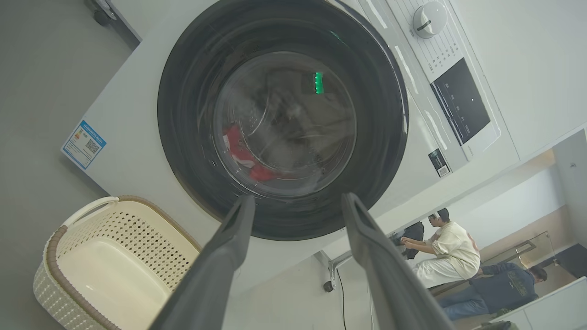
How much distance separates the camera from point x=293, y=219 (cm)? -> Point x=293, y=219 has a depth from the camera of 50.7 centimeters.
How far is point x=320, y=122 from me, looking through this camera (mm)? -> Point x=320, y=122 is at a depth of 482 millimeters.
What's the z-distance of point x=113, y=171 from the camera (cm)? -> The z-distance from the camera to point x=113, y=171 is 48.2 centimeters.
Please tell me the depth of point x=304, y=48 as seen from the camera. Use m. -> The camera sees point x=304, y=48 at a depth of 0.409 meters.
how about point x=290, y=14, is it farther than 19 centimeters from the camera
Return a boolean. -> true
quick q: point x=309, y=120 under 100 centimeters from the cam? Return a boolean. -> true
